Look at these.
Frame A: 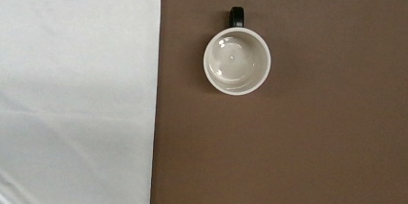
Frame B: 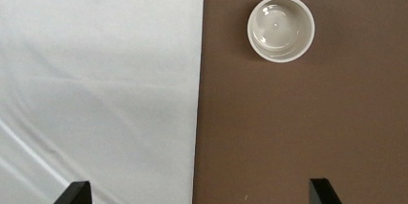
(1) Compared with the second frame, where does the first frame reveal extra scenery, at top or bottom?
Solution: top
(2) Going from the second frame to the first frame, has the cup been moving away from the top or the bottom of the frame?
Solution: the top
